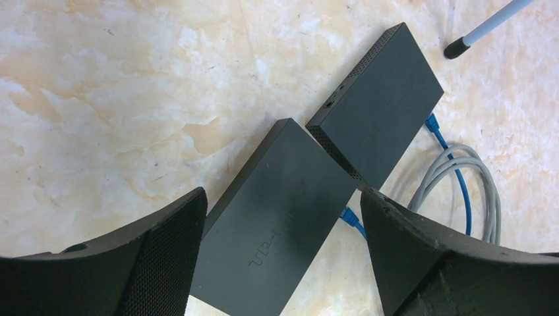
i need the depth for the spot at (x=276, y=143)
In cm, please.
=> It's roughly 23.7 centimetres from the lens.
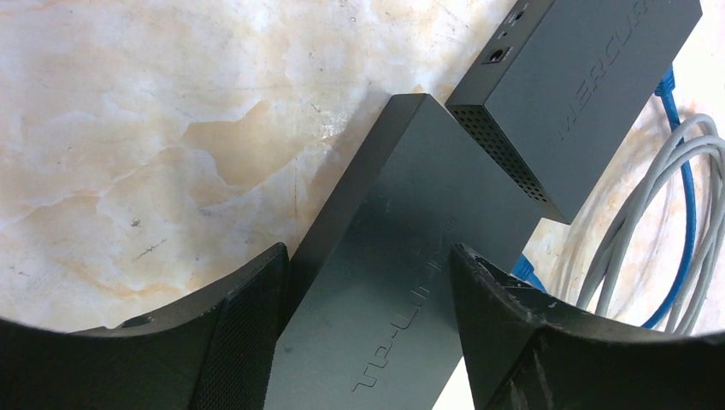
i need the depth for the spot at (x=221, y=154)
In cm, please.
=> It's roughly 13.3 centimetres from the lens.
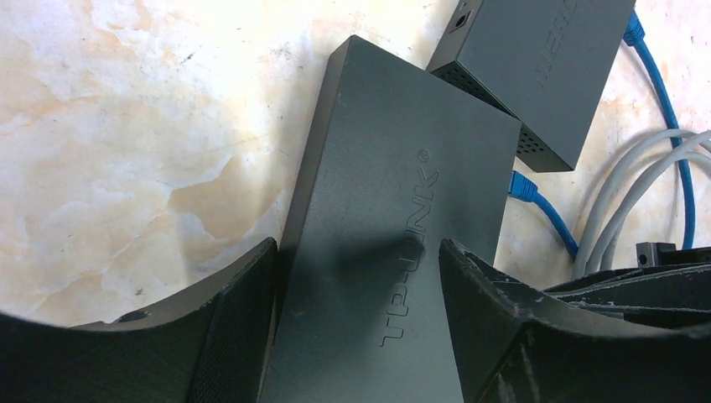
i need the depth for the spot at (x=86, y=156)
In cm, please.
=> It's roughly 12.5 centimetres from the lens.
